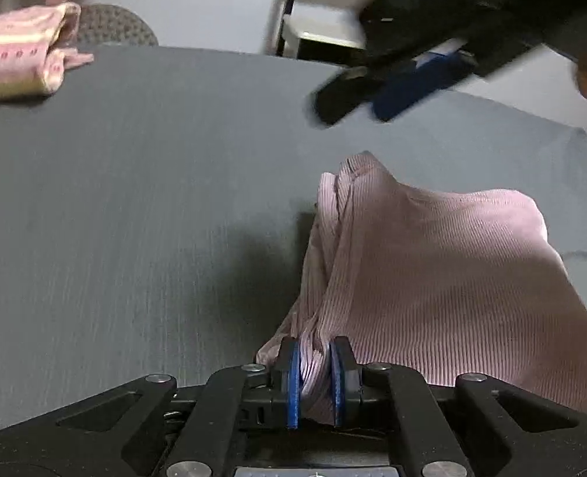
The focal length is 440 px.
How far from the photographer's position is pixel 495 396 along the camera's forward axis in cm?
8.2

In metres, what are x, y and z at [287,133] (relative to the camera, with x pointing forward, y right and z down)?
(0.358, -0.006, -0.088)

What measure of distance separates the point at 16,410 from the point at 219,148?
23.2 centimetres

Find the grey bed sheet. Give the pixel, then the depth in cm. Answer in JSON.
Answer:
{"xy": [83, 210], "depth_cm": 22.5}

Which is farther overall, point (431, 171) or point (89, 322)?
point (431, 171)

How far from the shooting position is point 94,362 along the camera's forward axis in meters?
0.151

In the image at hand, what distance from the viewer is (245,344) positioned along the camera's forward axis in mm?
174

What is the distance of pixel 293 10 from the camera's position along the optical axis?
1.427m

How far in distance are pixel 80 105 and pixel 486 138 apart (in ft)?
1.411

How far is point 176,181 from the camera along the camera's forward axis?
0.267 m

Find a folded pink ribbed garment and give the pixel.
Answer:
(439, 281)

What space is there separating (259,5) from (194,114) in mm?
1325

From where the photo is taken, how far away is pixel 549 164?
448 mm

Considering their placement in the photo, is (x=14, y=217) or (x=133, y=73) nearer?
(x=14, y=217)

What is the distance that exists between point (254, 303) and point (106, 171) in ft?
0.472

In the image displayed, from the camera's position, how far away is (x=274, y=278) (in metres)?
0.211

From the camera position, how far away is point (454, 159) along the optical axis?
0.388 m

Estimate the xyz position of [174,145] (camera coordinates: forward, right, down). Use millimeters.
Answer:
(306, -88, -68)

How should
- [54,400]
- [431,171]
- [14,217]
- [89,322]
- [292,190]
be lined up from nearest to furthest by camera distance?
[54,400], [89,322], [14,217], [292,190], [431,171]
